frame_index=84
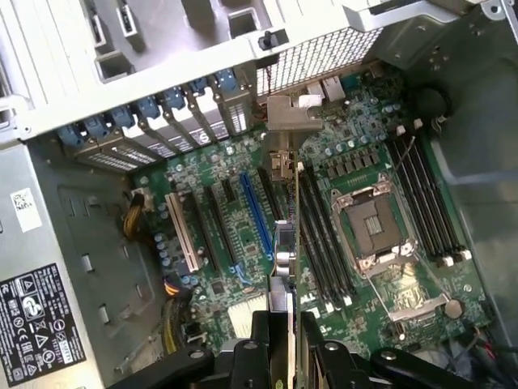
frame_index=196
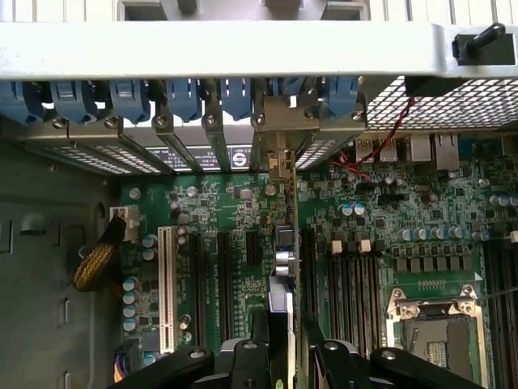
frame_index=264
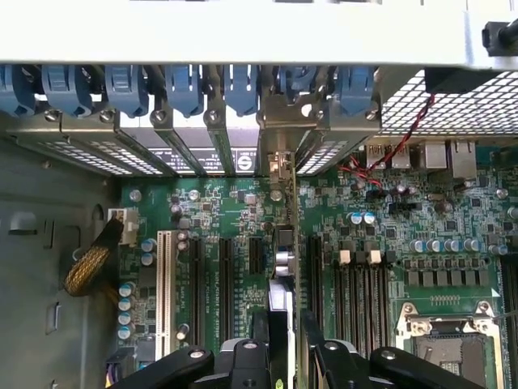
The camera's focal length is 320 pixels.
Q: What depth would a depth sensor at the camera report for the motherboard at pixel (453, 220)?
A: Looks like 9.2 inches.
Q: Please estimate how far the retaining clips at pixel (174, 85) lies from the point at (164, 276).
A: It comes to 5.7 inches.
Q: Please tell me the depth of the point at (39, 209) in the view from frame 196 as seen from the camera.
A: The depth is 5.9 inches.
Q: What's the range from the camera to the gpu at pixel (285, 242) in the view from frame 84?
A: Close to 5.7 inches.
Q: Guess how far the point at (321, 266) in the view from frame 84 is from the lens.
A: Around 13.4 inches.
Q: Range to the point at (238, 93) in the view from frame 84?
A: That's 9.6 inches.
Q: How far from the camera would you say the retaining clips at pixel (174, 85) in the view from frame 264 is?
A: That's 4.2 inches.
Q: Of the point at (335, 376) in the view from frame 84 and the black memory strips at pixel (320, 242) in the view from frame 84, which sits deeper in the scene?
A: It's the black memory strips at pixel (320, 242) in the view from frame 84.
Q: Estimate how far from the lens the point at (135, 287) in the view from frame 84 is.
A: It's 11.2 inches away.
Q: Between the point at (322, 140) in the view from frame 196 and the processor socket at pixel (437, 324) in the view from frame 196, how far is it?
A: Just about 7.2 inches.
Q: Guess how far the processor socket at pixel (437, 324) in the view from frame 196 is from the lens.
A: Around 9.3 inches.
